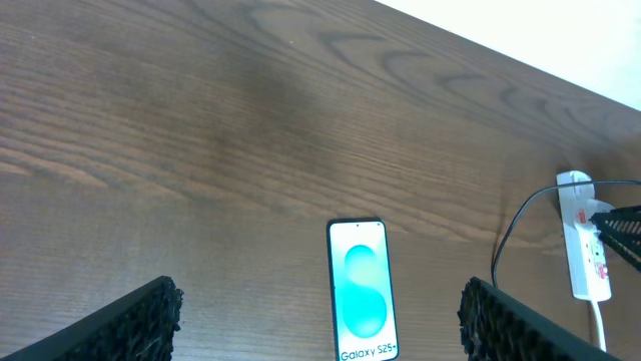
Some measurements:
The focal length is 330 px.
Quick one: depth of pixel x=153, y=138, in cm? 33.4 centimetres
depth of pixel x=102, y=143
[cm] 31.6 centimetres
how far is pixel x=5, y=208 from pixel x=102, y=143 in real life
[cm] 9.1 centimetres
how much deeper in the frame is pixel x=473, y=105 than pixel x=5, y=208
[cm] 24.7 centimetres
